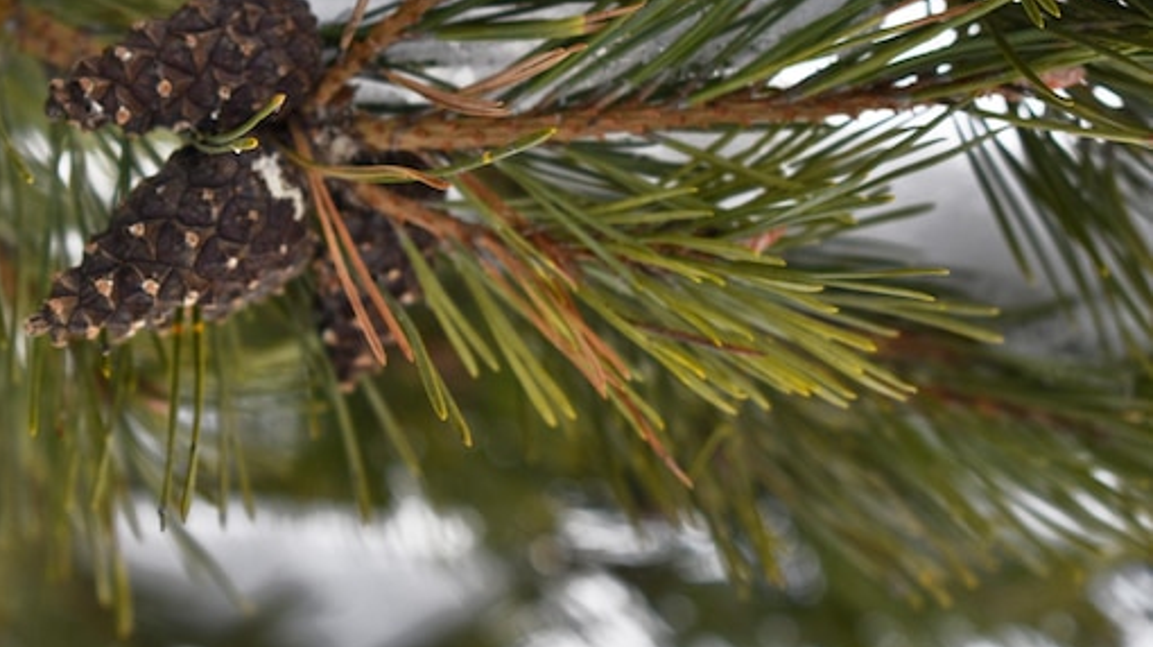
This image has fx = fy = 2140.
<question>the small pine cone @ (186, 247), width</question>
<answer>My estimate is 22 mm.</answer>
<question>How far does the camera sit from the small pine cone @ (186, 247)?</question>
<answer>294 mm.</answer>
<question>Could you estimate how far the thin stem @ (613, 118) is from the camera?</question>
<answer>Estimated at 303 mm.</answer>
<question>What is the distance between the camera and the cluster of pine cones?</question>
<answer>Depth: 298 mm.</answer>
